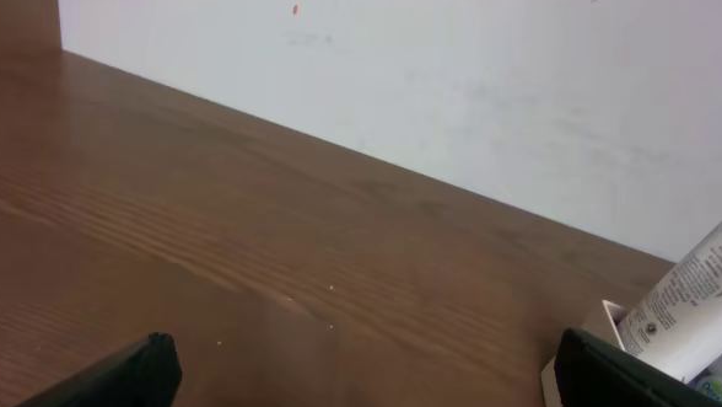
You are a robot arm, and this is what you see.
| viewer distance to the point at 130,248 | 0.328 metres |
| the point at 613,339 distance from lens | 0.266 metres |
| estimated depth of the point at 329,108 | 0.607 metres |
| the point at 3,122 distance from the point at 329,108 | 0.388 metres |
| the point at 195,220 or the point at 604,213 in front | the point at 195,220 |
